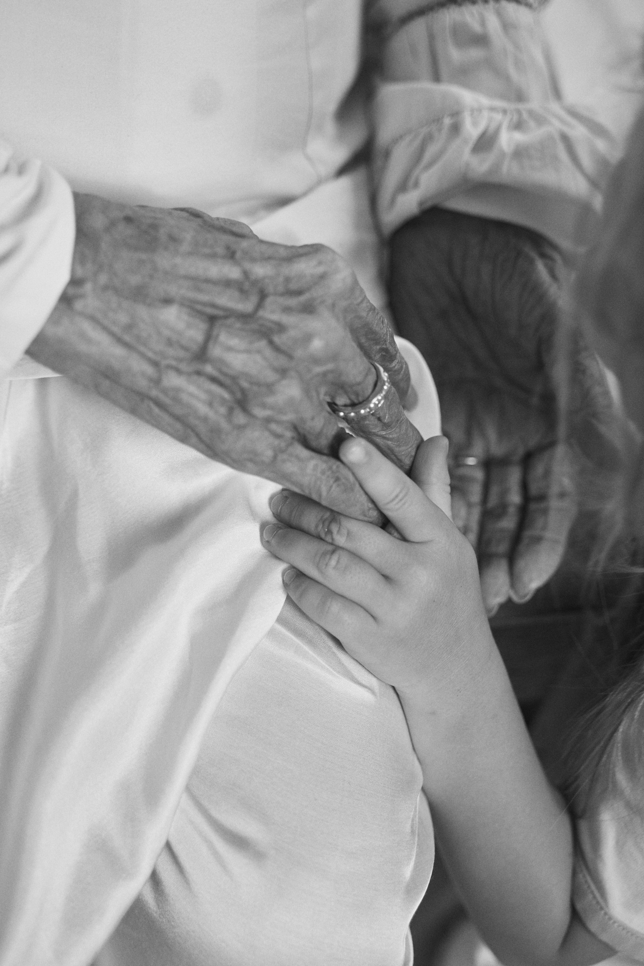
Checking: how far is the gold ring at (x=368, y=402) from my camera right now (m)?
0.372 m
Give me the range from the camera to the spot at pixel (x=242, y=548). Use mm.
382 mm
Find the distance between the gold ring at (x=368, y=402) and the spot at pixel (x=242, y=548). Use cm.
6.2 cm
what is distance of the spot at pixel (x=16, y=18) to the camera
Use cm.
37.7 cm
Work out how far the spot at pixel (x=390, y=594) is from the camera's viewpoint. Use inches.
15.1 in
